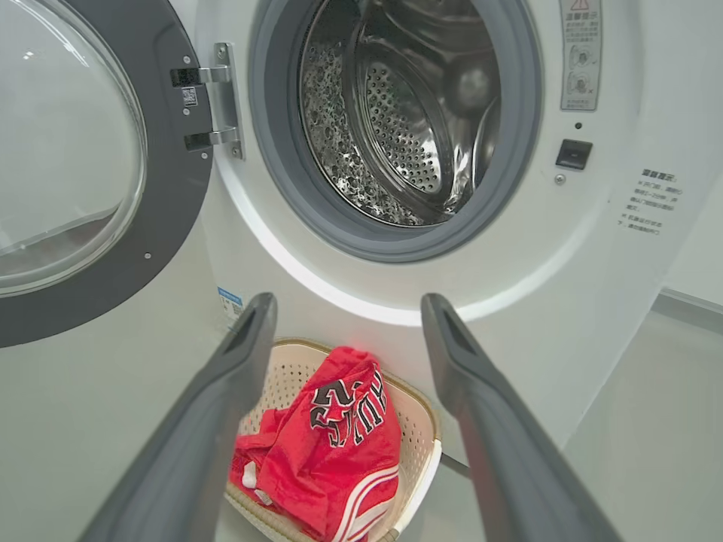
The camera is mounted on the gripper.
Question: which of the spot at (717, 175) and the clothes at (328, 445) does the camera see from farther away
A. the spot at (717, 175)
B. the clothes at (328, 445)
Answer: B

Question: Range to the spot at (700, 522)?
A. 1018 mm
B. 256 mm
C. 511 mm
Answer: C

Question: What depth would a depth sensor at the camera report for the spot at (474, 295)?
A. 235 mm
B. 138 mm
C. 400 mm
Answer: C

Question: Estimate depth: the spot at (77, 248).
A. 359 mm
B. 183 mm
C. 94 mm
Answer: A

